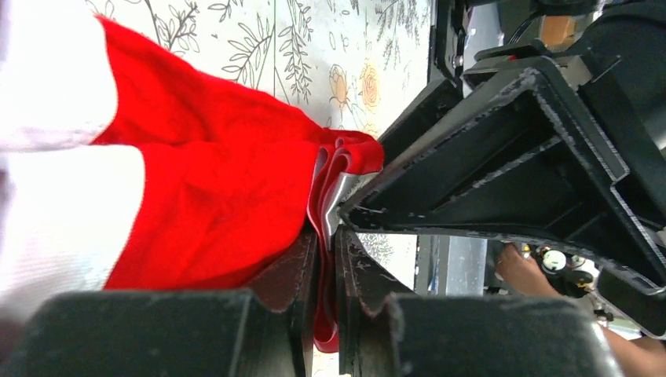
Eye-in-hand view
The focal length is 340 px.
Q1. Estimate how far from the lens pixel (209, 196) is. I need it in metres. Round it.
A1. 0.09

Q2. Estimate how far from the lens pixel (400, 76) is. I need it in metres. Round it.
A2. 0.25

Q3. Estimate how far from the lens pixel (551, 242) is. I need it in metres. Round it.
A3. 0.12

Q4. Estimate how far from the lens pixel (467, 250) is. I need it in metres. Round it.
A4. 0.54

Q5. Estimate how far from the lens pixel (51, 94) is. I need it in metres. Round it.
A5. 0.06

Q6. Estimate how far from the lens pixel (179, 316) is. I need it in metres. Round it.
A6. 0.03

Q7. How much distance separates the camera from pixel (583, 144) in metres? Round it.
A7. 0.11

